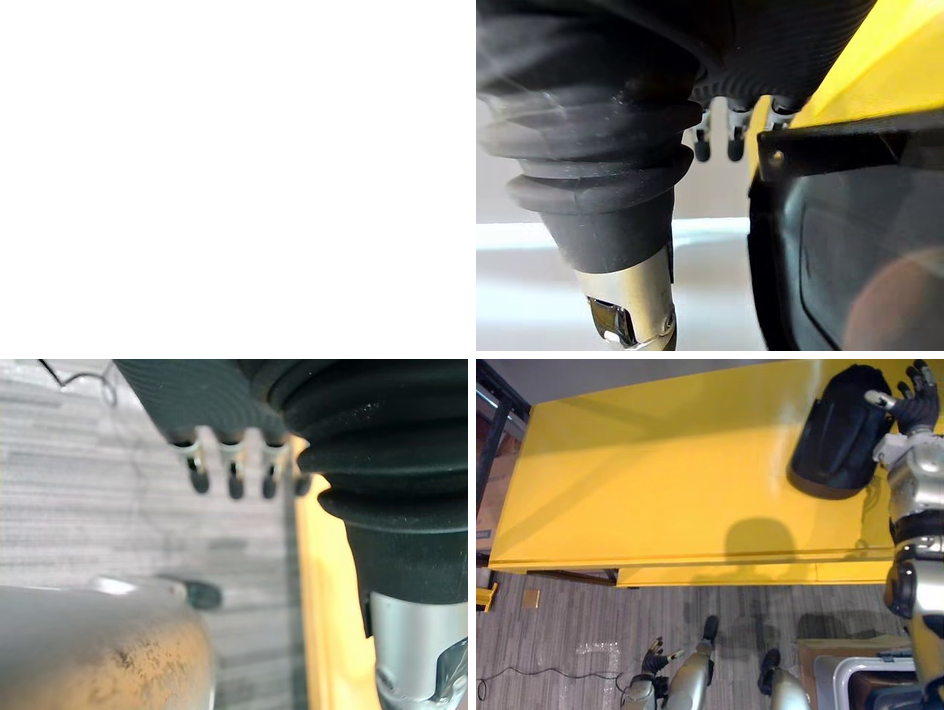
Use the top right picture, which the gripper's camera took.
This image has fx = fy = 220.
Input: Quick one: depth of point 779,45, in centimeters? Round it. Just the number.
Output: 7
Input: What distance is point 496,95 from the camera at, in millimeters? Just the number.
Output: 46
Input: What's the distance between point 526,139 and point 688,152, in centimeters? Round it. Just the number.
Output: 5
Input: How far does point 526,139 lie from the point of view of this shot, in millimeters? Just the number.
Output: 51
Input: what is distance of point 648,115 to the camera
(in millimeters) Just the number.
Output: 55
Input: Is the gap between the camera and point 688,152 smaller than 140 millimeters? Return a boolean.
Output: True
